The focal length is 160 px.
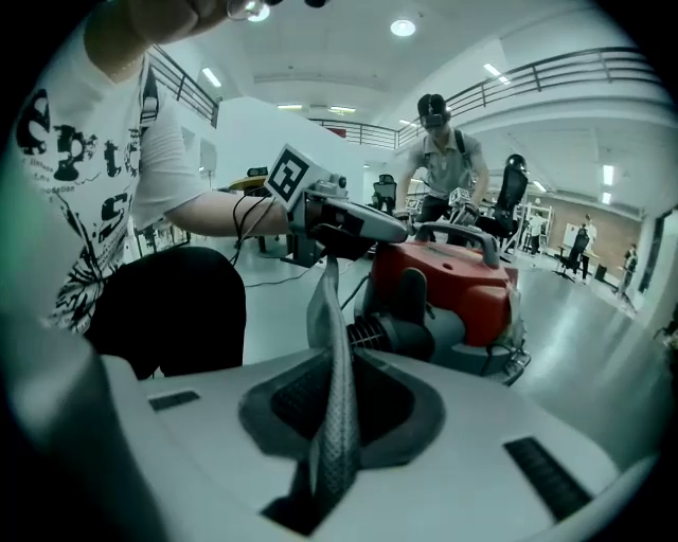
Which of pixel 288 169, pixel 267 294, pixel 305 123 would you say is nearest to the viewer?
pixel 288 169

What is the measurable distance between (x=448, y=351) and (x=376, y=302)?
0.12 metres

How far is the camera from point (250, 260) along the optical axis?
1517 mm

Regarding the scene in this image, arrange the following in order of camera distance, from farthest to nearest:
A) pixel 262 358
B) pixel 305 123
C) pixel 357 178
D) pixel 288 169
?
pixel 357 178 > pixel 305 123 > pixel 262 358 > pixel 288 169

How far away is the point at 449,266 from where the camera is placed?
0.539 feet

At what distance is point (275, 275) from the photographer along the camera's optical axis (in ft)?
3.95

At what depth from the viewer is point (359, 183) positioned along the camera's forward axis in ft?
14.07

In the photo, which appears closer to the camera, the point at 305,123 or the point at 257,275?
the point at 257,275

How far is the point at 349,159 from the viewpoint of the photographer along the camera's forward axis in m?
3.89

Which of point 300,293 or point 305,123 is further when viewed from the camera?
point 305,123

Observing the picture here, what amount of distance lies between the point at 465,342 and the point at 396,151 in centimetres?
712.0

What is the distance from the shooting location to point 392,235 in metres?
0.18

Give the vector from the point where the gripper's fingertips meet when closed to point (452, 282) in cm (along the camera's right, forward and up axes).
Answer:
(11.6, 3.8, 4.0)

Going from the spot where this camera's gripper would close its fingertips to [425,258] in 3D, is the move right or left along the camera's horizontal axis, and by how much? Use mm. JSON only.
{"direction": "right", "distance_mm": 101}

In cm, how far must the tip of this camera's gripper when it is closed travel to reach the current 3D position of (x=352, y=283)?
100.2

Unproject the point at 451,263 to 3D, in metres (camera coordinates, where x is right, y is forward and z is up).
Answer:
(0.127, 0.171, 0.008)

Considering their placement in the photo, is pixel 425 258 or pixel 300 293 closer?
pixel 425 258

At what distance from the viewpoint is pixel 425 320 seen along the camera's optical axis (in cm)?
14.3

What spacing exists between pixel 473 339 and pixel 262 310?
894mm

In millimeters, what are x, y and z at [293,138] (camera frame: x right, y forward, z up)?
(-1173, 2927, 2989)

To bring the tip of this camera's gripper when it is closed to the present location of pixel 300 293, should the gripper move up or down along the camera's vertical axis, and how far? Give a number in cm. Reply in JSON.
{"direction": "down", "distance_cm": 9.9}

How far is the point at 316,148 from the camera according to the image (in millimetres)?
3311

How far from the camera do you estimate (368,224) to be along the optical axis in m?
0.18

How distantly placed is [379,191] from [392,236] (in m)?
3.02

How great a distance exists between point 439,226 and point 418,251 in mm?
94

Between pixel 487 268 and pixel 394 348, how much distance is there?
15.8 cm

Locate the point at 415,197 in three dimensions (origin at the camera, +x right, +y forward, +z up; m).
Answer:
(1.162, 2.391, 1.197)
